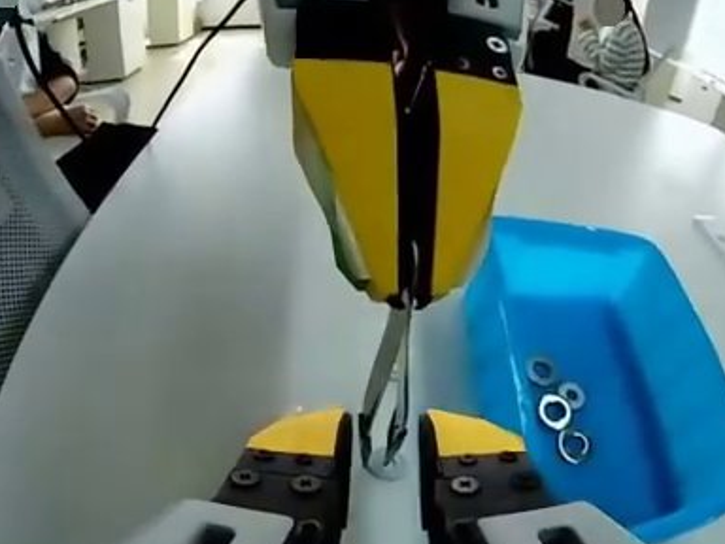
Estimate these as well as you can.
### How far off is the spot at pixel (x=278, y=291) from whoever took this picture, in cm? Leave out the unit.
22.0

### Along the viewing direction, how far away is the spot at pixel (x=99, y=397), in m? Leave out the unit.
0.157

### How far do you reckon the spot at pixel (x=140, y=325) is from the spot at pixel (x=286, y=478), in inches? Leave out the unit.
6.1

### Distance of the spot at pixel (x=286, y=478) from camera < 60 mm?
no

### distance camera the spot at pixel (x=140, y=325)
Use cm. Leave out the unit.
19.1

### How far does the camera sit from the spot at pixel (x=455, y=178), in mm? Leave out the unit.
72

